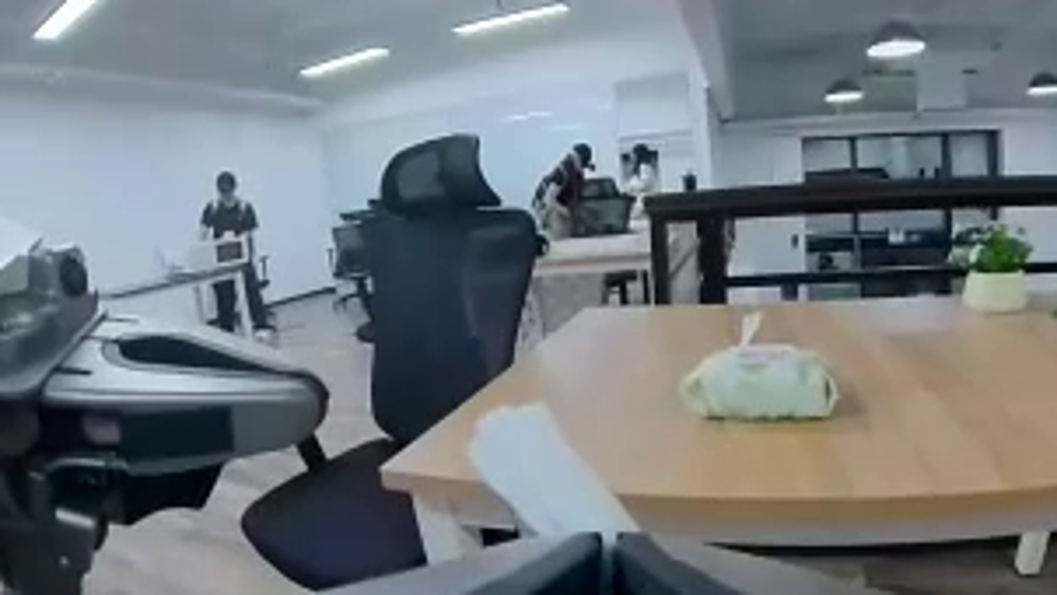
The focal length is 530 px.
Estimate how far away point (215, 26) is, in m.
4.929
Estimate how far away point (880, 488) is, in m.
0.409
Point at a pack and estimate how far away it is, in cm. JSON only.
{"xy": [761, 379], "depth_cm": 56.3}
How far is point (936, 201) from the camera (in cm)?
117.6
